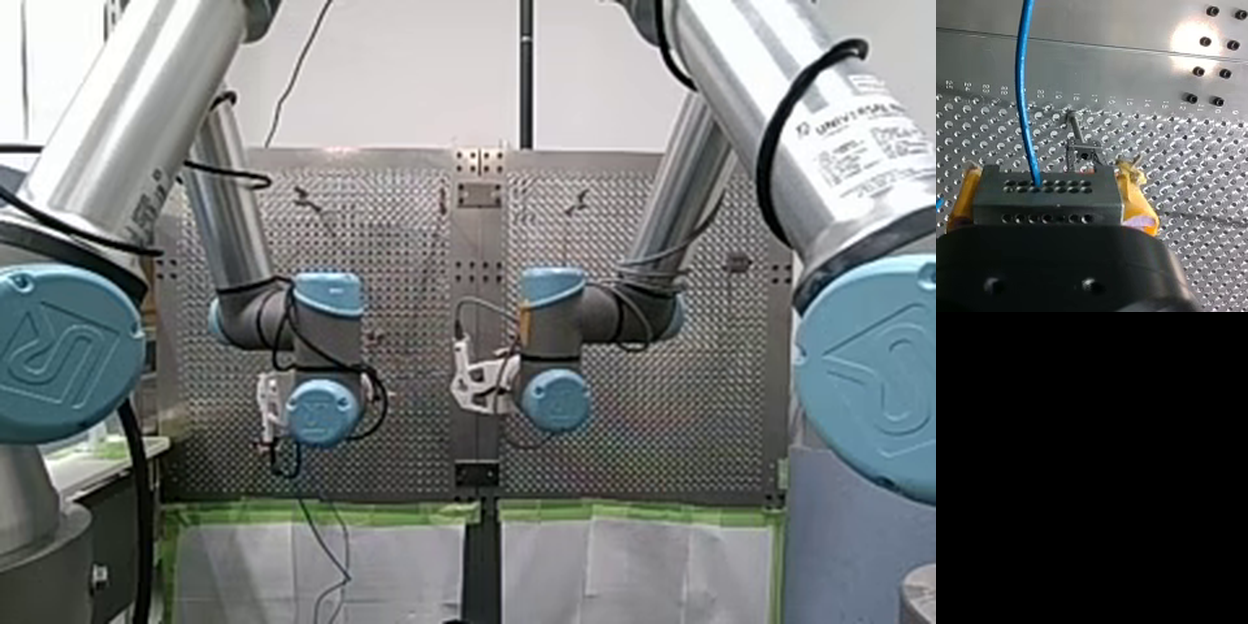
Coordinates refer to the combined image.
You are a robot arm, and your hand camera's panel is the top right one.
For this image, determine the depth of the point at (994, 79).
43.8 centimeters

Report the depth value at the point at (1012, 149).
46.6 centimeters

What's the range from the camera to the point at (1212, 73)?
46.4 centimeters

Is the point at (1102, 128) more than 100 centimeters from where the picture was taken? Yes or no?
no

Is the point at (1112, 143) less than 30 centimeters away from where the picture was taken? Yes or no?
no

